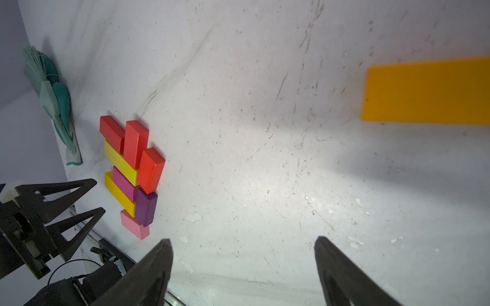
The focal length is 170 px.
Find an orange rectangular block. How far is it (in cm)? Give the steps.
Position in the image: (152, 161)
Opposite edges: (145, 192), (155, 150)
Size in pixels = √((155 - 145)² + (192 - 150)²) = 43 px
True size ≈ 6.2 cm
Depth = focal length × true size / size in pixels = 170 × 6.2 / 43 = 24.5 cm
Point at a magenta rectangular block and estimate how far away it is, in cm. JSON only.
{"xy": [130, 190], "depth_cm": 27.2}
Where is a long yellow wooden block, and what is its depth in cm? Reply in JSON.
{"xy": [130, 205], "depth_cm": 28.5}
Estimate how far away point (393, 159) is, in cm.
11.1
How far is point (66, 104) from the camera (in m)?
0.348
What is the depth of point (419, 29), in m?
0.094
